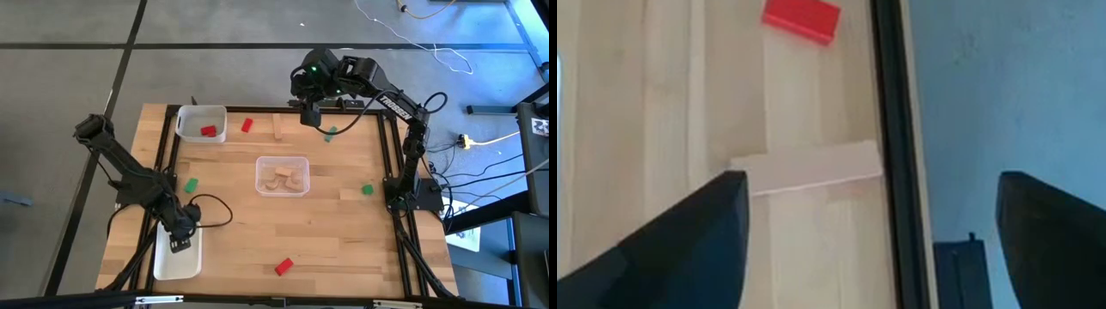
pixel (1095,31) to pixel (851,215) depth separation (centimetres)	116.6
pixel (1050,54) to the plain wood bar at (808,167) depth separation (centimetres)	110.4
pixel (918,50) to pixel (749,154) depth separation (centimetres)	97.4
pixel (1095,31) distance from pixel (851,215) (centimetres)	143.4
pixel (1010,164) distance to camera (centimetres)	146.6
